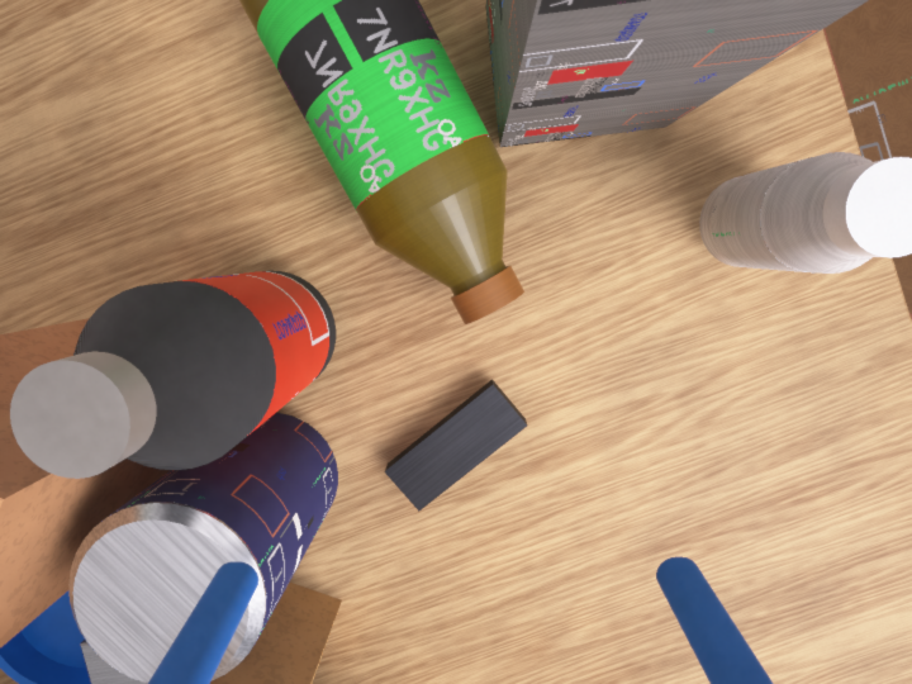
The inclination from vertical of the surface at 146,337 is 29 degrees.
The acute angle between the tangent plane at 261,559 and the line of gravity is 1 degree.
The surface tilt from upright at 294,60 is 47 degrees.
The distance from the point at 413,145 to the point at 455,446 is 6 inches.
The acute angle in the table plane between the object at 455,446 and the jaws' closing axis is 39 degrees.
